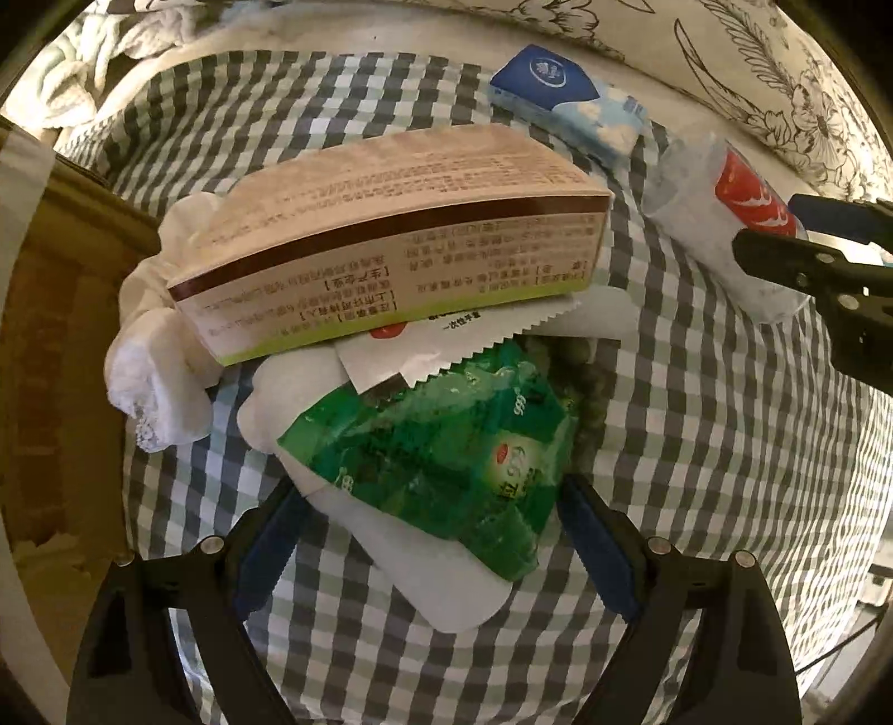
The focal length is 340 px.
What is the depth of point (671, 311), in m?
0.119
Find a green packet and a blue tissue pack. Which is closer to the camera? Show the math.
Green packet: at (463, 454), depth ≈ 7.5 cm
Blue tissue pack: at (516, 91), depth ≈ 11.2 cm
Comparison: 7.5 < 11.2
Closer: green packet
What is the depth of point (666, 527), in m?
0.111
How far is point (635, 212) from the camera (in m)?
0.121
